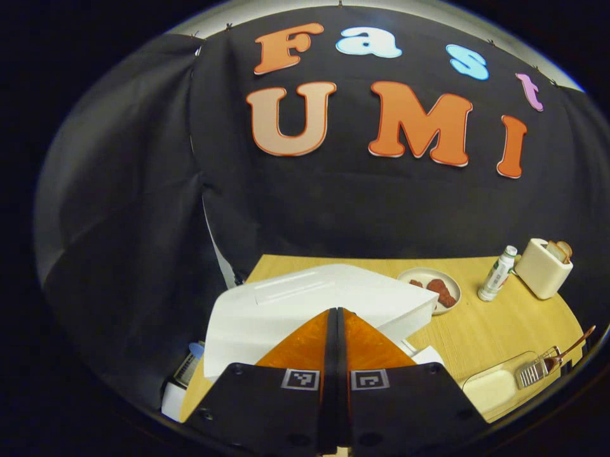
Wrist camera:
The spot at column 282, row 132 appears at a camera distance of 62.8 cm.
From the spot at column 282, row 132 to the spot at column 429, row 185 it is 54.6 cm.
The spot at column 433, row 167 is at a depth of 54.0 cm.
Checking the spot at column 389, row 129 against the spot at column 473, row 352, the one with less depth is the spot at column 473, row 352.
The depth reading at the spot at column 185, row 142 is 67.4 cm.
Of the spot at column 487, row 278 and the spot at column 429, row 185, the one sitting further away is the spot at column 429, row 185.
